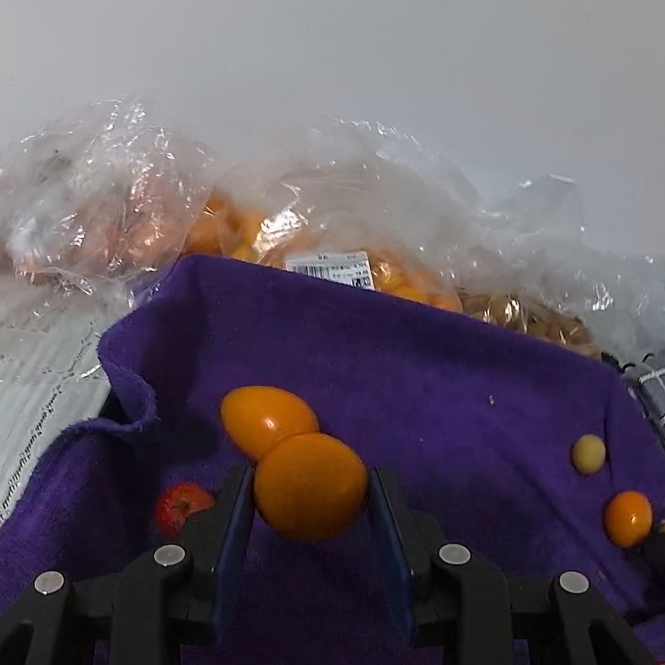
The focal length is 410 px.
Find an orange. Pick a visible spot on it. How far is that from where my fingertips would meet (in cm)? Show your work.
Where the fingertips would meet: pixel (310, 480), depth ≈ 13.1 cm
Orange: pixel (310, 483), depth ≈ 10.3 cm
Forward = object depth − fingertip depth = 10.3 − 13.1 = -2.8 cm
Right of the fingertips ≈ 0.0 cm
Down from the fingertips ≈ -0.6 cm
Distance = √(forward² + right² + down²) = √((-2.8)² + 0.0² + (-0.6)²) = 2.9 cm
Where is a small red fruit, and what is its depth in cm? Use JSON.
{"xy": [182, 499], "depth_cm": 12.9}
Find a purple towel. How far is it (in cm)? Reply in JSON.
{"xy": [476, 412], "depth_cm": 22.9}
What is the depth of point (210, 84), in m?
0.26
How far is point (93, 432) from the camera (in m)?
0.12
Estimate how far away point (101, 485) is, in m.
0.12
